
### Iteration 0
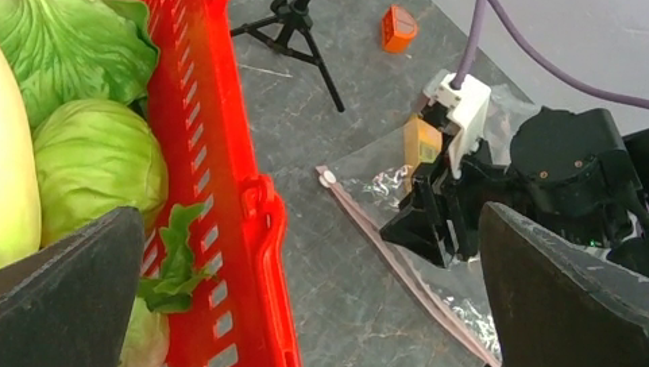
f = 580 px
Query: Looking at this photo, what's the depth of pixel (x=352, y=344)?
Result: 21.0 in
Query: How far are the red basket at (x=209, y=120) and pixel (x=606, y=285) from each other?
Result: 10.1 in
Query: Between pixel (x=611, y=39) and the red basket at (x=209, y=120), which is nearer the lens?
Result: the red basket at (x=209, y=120)
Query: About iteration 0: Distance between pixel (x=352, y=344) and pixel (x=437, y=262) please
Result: 4.2 in

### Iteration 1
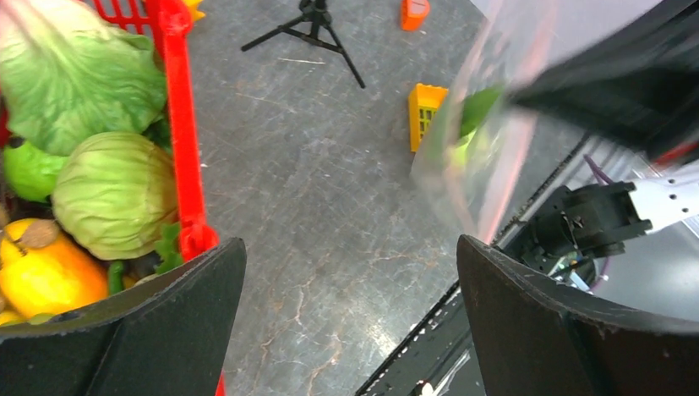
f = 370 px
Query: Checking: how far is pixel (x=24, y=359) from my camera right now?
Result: 2.0 in
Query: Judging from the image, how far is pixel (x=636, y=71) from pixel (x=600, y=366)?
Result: 7.0 in
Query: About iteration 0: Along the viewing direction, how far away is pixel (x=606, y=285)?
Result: 3.6 in
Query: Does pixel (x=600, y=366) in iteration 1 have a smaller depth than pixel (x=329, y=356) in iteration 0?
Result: yes

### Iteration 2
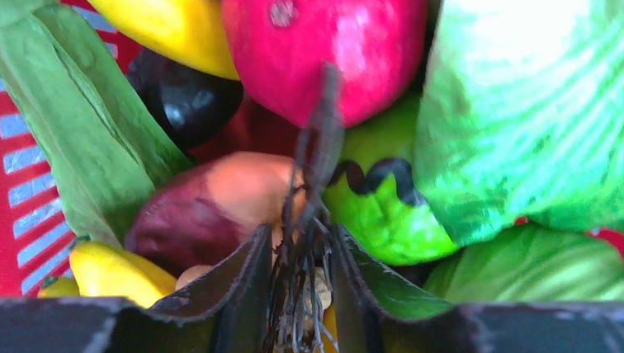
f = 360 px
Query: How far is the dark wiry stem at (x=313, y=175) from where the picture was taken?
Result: 5.2 in
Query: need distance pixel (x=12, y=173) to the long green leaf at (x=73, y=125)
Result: 1.5 in
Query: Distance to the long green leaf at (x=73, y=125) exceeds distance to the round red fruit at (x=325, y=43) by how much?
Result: 1.2 in
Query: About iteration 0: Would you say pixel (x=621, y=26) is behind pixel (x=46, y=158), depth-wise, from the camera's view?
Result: yes

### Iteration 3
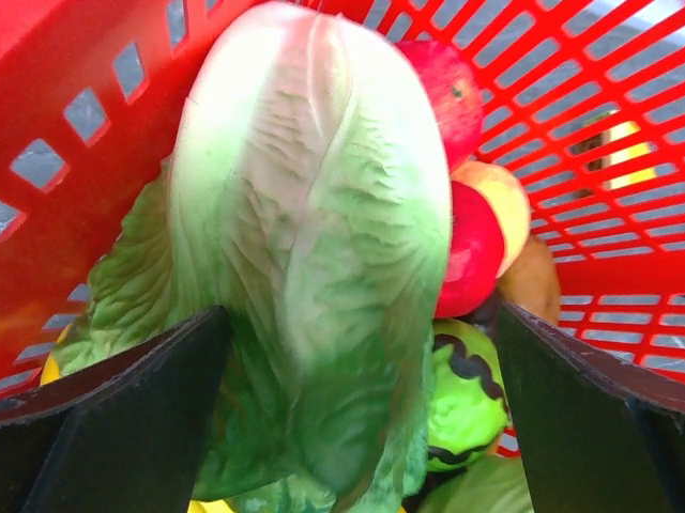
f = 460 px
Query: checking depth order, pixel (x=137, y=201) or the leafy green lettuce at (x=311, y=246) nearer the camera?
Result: the leafy green lettuce at (x=311, y=246)
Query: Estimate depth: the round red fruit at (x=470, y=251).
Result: 8.4 in
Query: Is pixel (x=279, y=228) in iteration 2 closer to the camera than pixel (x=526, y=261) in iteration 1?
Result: yes
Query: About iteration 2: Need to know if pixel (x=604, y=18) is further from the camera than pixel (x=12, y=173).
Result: no

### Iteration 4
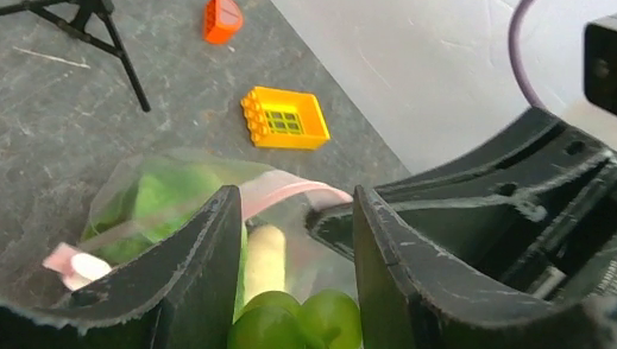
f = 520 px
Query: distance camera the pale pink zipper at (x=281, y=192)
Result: 7.9 in

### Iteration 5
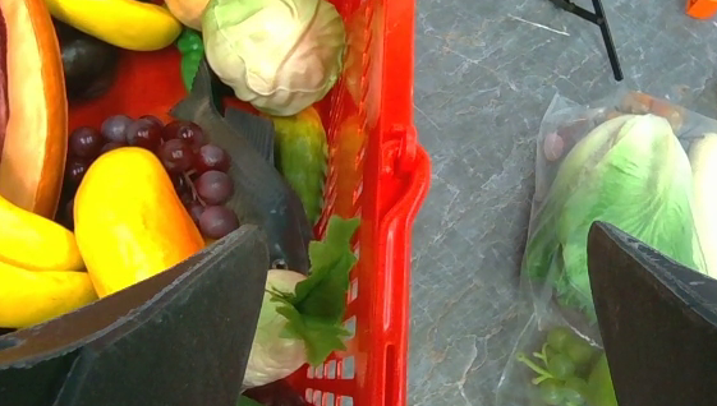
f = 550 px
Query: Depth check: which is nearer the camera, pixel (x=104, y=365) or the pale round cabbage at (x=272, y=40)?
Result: pixel (x=104, y=365)
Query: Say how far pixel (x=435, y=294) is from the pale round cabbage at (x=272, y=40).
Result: 9.0 in
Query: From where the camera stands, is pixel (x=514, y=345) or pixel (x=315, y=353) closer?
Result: pixel (x=315, y=353)
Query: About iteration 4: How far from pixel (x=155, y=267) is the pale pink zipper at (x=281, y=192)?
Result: 4.4 in
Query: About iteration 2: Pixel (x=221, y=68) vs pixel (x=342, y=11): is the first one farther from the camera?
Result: yes
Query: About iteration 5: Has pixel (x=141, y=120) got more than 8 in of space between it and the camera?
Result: yes
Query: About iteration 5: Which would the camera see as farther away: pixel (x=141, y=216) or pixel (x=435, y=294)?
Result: pixel (x=435, y=294)
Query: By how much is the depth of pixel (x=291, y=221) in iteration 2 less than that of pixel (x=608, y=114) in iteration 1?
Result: 2.7 in
